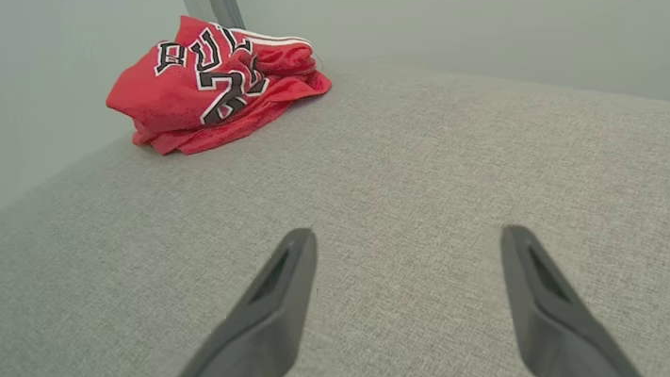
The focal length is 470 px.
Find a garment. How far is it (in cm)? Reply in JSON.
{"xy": [216, 85], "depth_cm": 40.2}
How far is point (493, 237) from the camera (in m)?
0.272
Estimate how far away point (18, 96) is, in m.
0.684
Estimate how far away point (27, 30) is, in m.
0.677
